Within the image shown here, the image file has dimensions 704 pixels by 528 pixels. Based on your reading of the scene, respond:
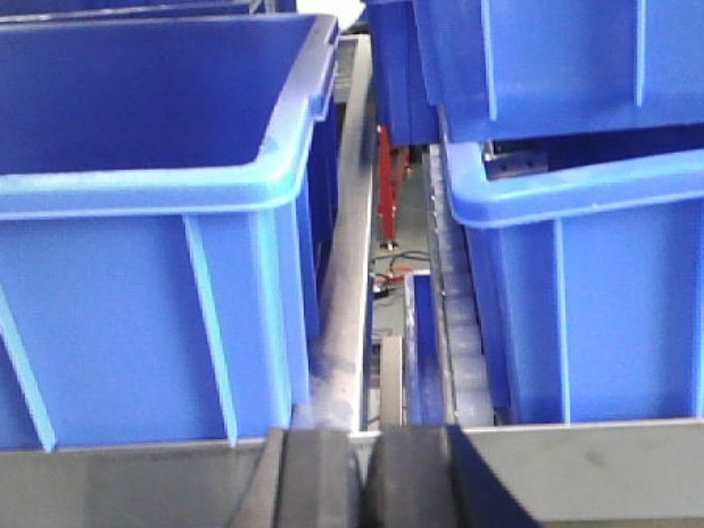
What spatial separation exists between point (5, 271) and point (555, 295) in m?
0.25

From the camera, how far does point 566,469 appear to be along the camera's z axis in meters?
0.40

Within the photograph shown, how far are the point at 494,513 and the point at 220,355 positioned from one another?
300 millimetres

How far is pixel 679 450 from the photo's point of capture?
1.284ft

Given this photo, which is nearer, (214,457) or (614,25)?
(614,25)

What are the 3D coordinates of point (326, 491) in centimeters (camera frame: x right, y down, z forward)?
(-0.3, 2.9, 9.9)

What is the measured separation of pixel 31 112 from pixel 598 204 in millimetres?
506

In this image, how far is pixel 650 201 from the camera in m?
0.32

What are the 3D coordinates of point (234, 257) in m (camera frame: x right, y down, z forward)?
(-0.054, -0.003, 0.351)

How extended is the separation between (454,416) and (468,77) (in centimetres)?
20.0

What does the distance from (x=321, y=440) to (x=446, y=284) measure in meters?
0.48

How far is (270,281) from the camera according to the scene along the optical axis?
1.208 ft

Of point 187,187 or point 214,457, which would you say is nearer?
point 187,187

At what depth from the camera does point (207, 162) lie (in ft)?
2.15

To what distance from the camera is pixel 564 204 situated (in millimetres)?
324

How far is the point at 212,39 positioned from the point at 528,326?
37.1 centimetres

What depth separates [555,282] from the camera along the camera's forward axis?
354 millimetres

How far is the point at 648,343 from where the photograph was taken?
1.218 feet

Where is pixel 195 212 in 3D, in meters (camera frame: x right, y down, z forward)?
(-0.066, -0.022, 0.325)

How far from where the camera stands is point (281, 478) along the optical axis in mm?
102
